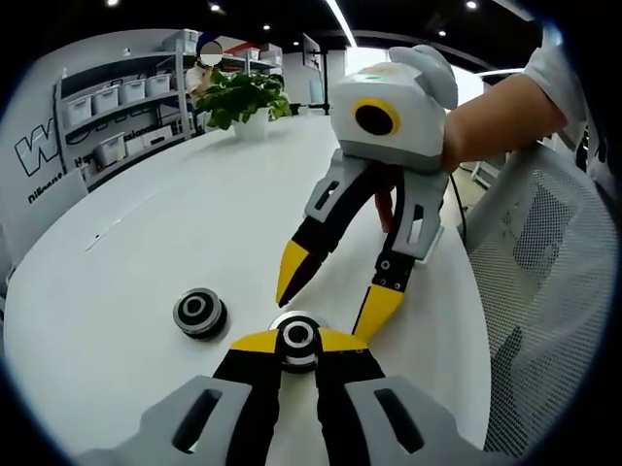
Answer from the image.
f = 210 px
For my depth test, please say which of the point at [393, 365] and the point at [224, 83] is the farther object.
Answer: point at [224, 83]
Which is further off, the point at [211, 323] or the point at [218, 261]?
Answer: point at [218, 261]
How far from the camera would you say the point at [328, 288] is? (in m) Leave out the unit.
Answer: 0.175
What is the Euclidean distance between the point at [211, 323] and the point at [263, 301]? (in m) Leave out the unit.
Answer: 0.050
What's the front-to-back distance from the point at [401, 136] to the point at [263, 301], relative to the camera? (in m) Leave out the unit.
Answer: 0.066
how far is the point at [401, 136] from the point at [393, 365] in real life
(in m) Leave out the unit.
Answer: 0.151
